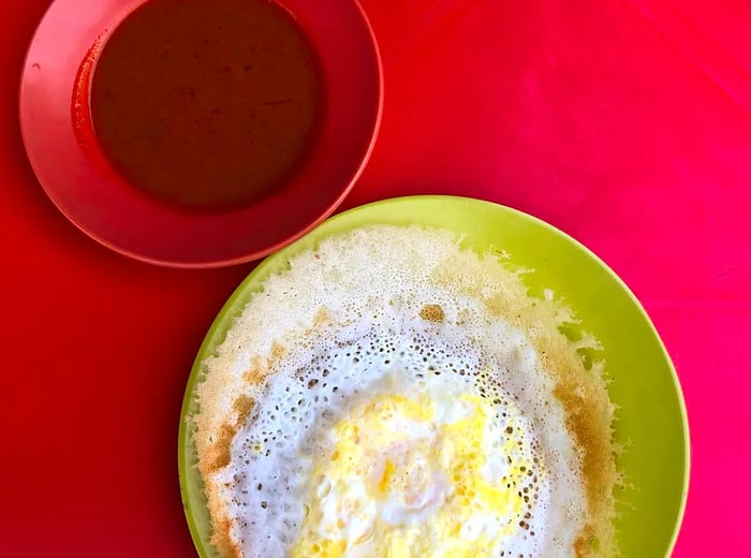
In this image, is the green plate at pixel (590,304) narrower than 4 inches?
No
